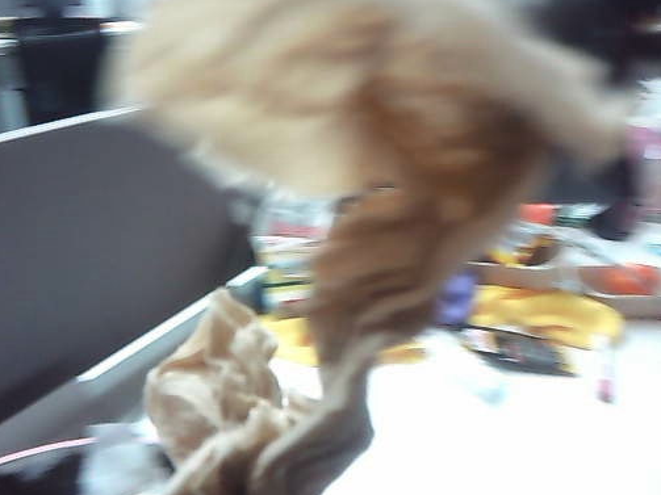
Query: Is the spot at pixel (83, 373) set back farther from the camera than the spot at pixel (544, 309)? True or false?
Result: False.
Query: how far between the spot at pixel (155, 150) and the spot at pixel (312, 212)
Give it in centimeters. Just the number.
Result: 25.1
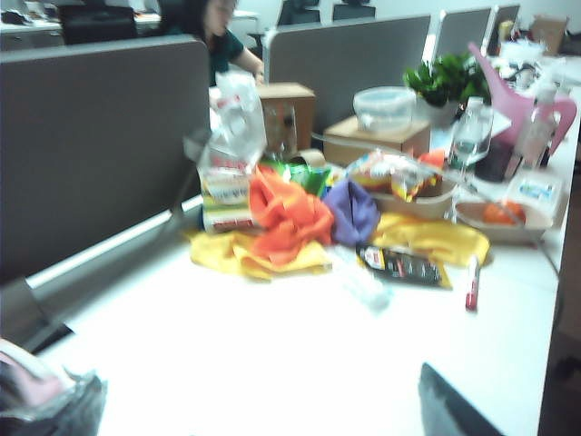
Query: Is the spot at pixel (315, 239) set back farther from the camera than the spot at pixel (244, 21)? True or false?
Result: False.
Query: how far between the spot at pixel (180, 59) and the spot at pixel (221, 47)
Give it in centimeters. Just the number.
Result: 121.8
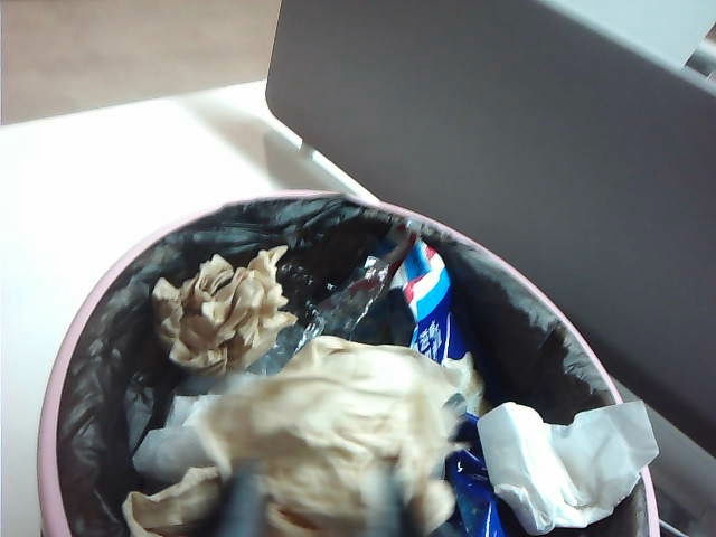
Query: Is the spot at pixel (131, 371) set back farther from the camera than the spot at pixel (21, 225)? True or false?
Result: False.
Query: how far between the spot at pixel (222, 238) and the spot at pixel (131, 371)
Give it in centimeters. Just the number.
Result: 7.6
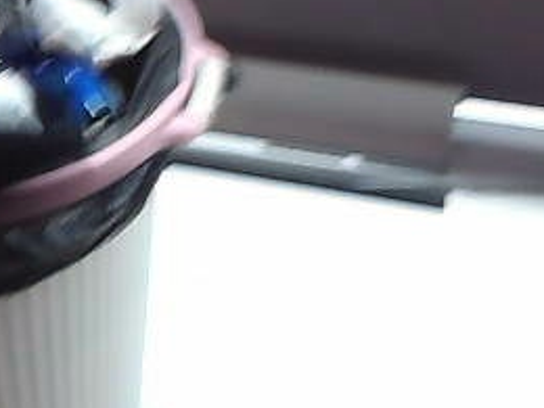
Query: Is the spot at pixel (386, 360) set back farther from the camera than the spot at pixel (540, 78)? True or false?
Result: False.
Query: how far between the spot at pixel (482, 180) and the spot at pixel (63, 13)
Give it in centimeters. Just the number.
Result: 46.5
